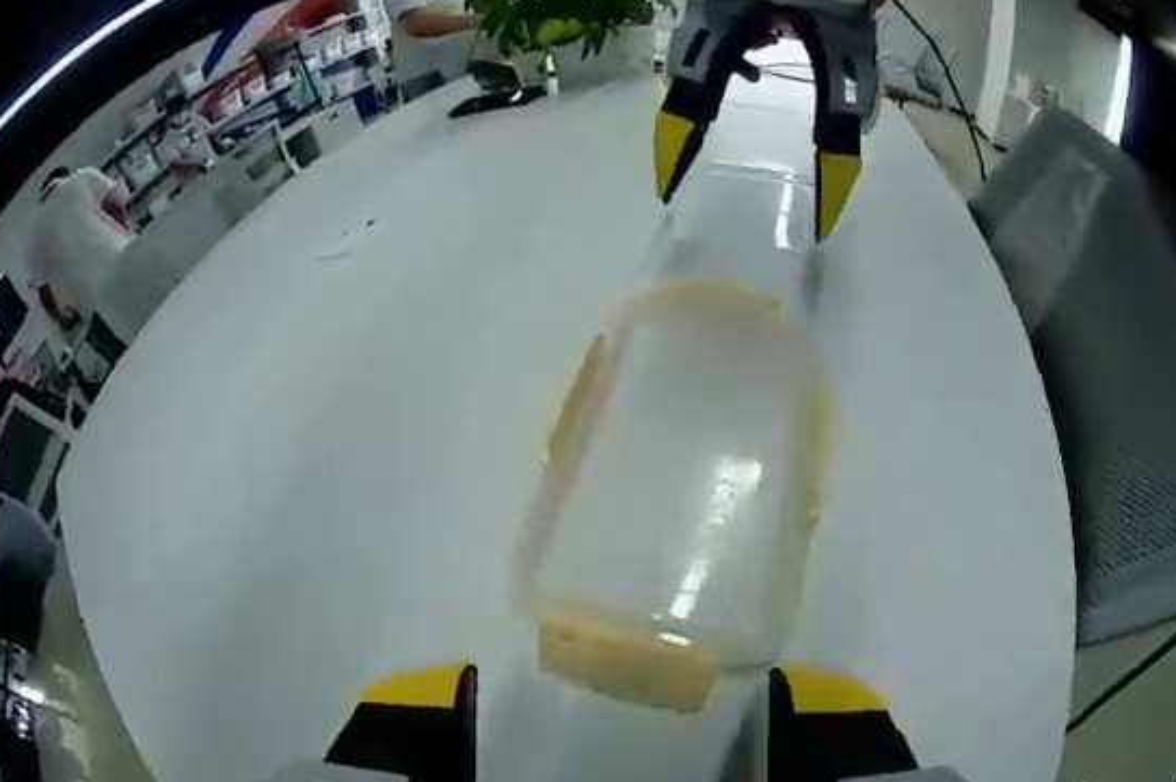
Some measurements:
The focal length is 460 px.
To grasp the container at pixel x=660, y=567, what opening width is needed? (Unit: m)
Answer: 0.117 metres
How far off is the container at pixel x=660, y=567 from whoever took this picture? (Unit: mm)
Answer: 171 millimetres
